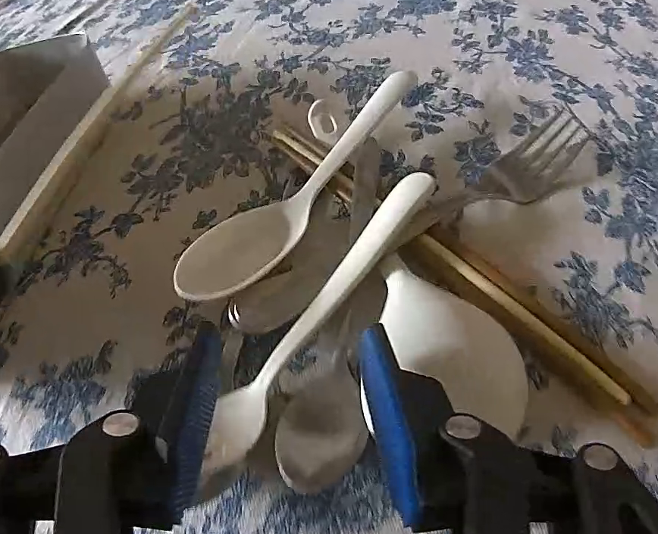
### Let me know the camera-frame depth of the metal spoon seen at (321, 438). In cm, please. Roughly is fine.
Approximately 14 centimetres

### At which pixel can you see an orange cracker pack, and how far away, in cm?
I'd need a view that shows the orange cracker pack, and this one doesn't.

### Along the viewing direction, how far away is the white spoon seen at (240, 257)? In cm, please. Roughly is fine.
Approximately 17 centimetres

